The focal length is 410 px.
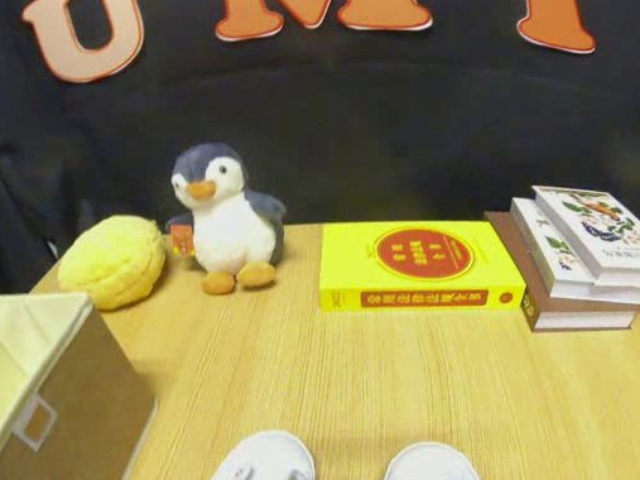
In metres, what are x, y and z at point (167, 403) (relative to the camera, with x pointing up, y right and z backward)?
(-0.201, -0.166, -0.395)

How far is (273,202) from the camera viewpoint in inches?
21.87

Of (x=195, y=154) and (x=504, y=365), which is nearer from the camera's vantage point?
(x=504, y=365)

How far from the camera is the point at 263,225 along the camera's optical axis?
0.570m

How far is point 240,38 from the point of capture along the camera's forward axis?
0.644 meters

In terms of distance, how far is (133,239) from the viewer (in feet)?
1.818

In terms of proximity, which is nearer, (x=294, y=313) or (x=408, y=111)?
(x=294, y=313)

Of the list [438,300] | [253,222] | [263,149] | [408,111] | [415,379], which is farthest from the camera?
[263,149]

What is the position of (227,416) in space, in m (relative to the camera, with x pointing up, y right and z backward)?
(-0.202, -0.091, -0.375)

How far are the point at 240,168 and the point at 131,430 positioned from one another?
401 millimetres

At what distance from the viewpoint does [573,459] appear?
0.925ft

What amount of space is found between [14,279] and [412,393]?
1102 millimetres

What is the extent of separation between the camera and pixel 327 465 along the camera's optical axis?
12.36 inches

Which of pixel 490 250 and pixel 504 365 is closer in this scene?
pixel 504 365

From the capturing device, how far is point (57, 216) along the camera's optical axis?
0.952 m

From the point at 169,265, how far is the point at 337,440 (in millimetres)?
464

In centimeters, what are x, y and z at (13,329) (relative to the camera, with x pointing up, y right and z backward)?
(-9.3, -32.8, -34.7)

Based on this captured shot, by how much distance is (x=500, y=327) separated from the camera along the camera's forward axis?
1.508 ft

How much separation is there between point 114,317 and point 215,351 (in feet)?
0.671

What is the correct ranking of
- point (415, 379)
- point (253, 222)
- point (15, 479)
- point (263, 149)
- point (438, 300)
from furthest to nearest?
point (263, 149), point (253, 222), point (438, 300), point (415, 379), point (15, 479)

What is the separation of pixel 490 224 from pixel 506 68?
317mm

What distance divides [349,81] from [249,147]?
0.781 ft

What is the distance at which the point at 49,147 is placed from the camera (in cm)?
85.2
